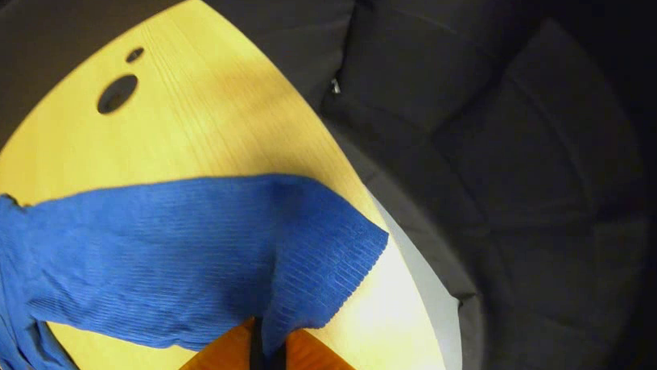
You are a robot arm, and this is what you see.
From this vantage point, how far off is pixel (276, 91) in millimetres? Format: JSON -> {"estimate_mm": 176}
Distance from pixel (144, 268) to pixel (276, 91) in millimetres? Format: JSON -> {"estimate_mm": 177}
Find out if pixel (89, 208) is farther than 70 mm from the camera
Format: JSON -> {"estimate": true}
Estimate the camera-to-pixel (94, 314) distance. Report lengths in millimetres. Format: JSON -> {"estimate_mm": 118}
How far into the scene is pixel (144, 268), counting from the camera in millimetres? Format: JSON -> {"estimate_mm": 138}
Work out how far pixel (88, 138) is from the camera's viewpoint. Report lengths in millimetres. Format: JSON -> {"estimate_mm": 162}
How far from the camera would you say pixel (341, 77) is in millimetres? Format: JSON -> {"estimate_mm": 596}
